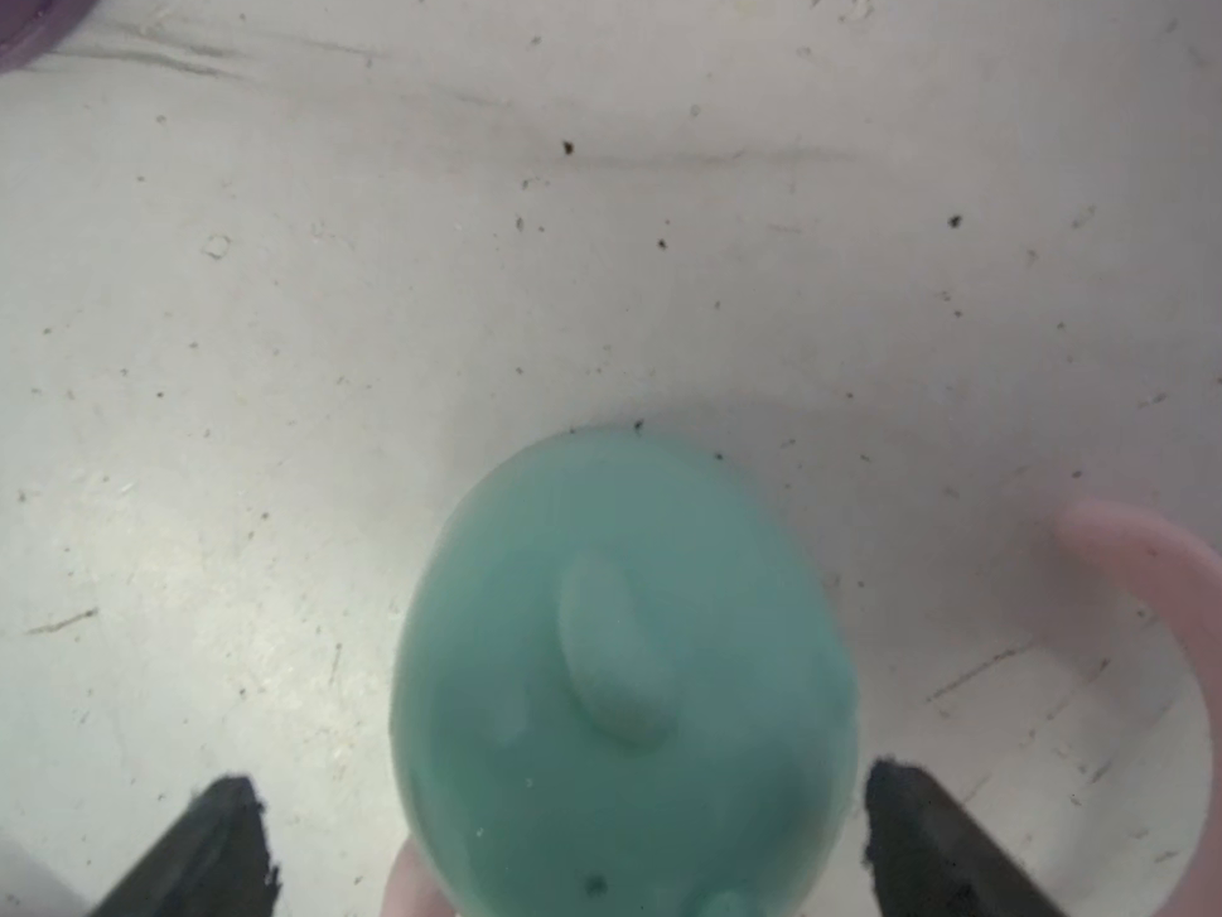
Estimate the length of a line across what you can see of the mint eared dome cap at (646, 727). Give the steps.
Real size ≈ 5.9 cm
Endpoints: (401, 646), (850, 795)
Size in the image = √((850 - 401)² + (795 - 646)²) = 473 px
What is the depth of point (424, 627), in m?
0.113
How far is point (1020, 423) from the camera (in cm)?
14.0
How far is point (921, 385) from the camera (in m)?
0.140
